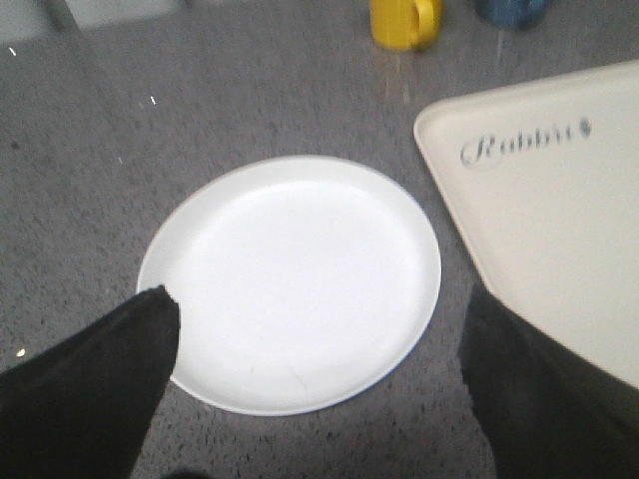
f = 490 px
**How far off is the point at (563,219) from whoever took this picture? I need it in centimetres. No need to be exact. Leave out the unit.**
32

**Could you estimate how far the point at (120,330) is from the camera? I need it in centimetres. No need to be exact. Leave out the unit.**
9

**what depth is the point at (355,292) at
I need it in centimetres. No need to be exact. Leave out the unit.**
30

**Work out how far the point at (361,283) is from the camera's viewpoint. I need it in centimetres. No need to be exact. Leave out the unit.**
31

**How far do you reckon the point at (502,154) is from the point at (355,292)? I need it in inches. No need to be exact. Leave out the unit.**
6

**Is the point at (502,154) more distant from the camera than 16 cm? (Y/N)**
Y

